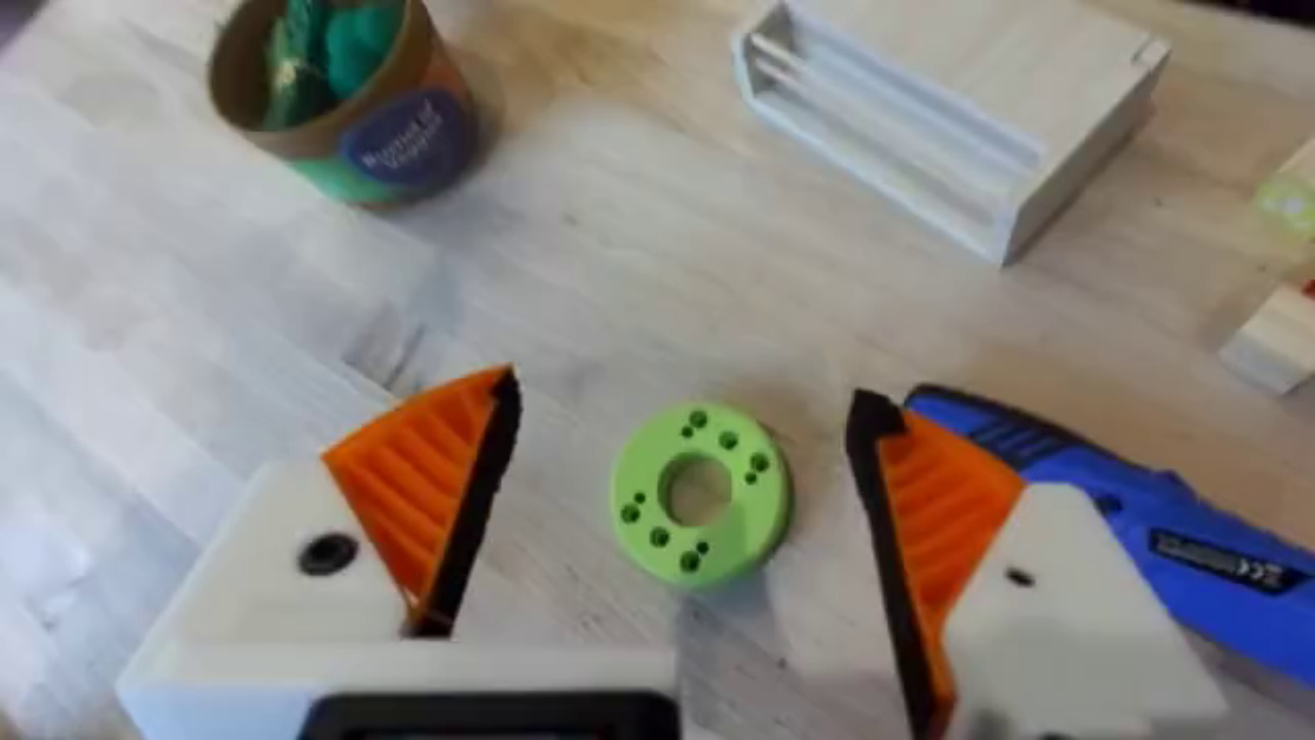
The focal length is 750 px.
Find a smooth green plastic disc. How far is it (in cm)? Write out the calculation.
Pixel: (691, 556)
Edges: (616, 530), (781, 456)
Apparent size = √((781 − 616)² + (530 − 456)²) = 181 px
Real size ≈ 8.9 cm
Distance from the camera = focal length × real size ÷ apparent size = 750 × 8.9 ÷ 181 = 36.9 cm
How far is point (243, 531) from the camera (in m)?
0.150
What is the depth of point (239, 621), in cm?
13.0
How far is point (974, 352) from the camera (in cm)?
37.6
